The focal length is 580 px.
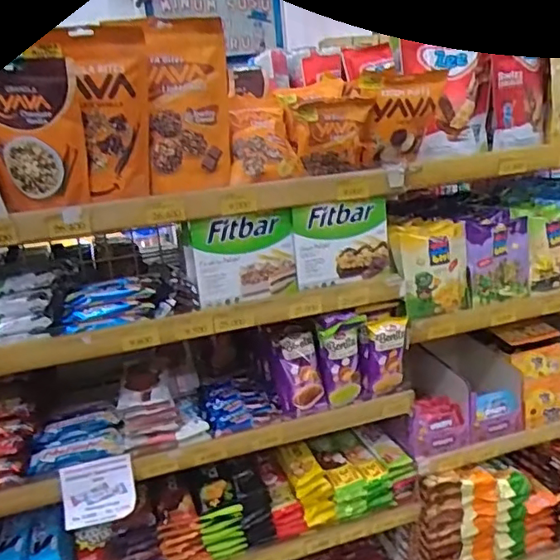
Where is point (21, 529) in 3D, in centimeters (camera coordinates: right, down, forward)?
(-39.3, 38.0, 88.6)

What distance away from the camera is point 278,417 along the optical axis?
940mm

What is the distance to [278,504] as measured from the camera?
953 millimetres

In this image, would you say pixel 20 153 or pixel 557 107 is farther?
pixel 557 107

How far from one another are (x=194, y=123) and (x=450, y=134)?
40.8 cm

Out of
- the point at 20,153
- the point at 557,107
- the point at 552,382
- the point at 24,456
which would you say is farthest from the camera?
the point at 552,382

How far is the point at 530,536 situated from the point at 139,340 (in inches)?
32.14

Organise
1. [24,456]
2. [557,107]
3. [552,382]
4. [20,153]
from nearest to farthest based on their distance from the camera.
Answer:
1. [20,153]
2. [24,456]
3. [557,107]
4. [552,382]

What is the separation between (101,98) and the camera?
75.8cm

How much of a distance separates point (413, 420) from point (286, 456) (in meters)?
0.232

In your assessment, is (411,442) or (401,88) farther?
(411,442)

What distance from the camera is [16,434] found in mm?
873

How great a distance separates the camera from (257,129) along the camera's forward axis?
840mm

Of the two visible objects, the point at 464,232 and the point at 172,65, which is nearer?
the point at 172,65

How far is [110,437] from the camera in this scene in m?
0.868

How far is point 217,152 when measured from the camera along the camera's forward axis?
84.1 centimetres

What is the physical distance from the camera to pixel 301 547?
3.165 ft

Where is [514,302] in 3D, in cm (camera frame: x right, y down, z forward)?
(40.4, 3.9, 100.5)

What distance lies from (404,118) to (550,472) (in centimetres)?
72.1

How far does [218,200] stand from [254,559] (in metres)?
0.586

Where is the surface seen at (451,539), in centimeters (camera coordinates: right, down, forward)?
(30.2, 45.7, 102.4)

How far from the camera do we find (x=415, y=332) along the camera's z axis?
957mm

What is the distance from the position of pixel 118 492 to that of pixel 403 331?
49.7 cm
